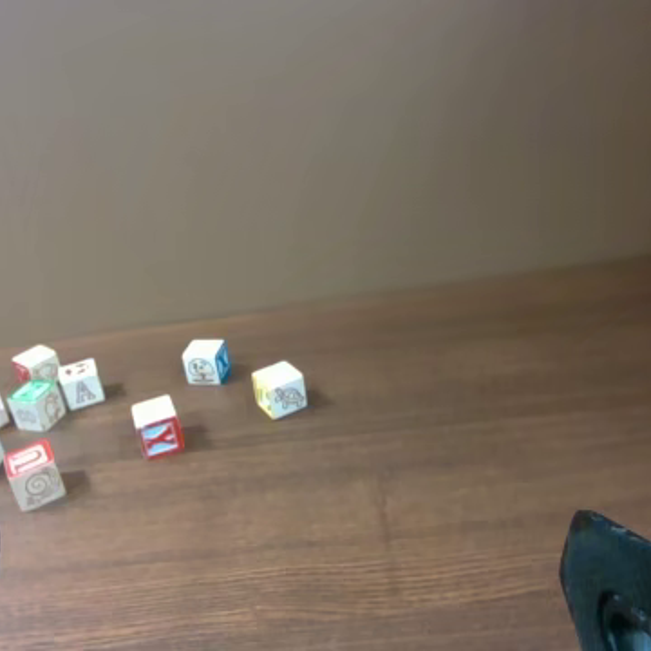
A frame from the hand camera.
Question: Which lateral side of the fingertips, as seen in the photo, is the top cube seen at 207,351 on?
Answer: Left.

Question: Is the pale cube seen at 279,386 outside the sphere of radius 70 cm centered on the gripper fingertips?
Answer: No.

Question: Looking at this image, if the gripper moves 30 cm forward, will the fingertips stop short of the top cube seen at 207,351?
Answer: Yes.

